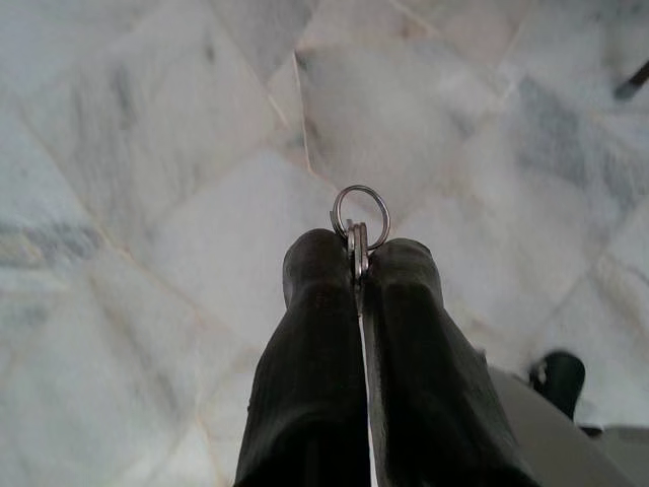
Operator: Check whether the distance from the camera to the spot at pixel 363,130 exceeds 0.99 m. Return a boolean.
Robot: False
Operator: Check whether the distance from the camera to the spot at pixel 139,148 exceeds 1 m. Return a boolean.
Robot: False
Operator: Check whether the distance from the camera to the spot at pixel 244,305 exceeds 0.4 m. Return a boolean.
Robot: True
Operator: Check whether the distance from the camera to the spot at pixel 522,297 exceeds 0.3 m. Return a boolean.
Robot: True
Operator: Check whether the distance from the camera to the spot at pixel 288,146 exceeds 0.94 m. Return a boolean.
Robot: False
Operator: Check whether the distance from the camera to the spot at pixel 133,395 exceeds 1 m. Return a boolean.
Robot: False
